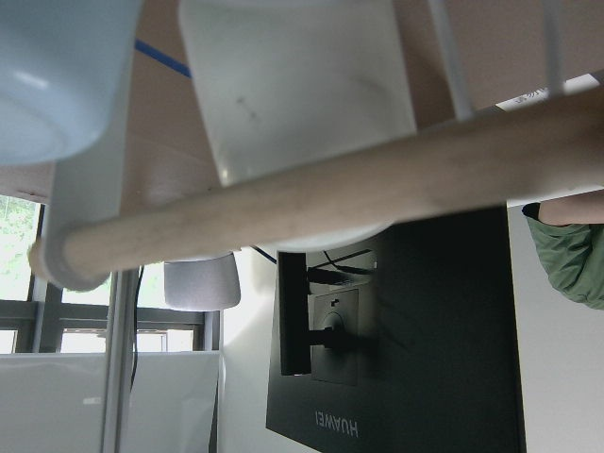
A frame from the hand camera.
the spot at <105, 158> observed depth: 12.3cm
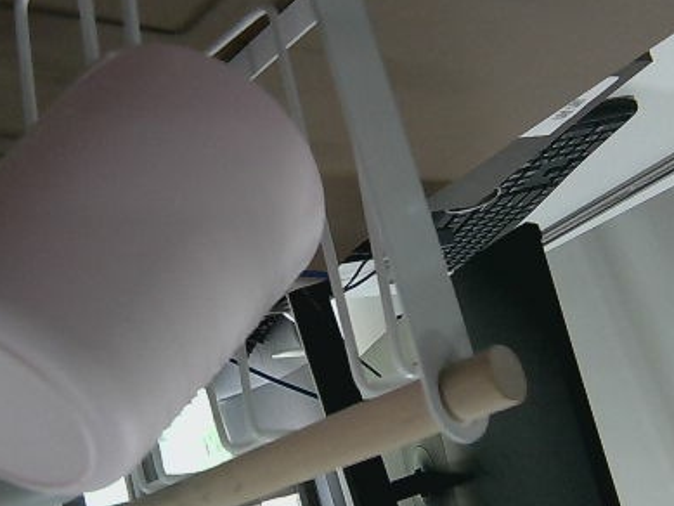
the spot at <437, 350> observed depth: 17.9cm
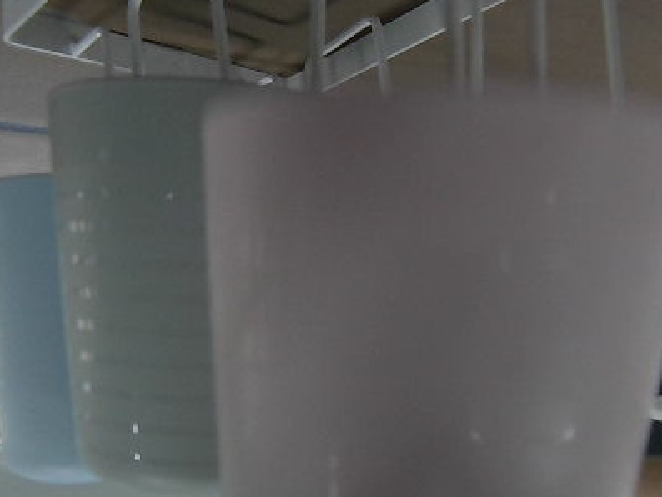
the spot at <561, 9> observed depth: 31.6cm
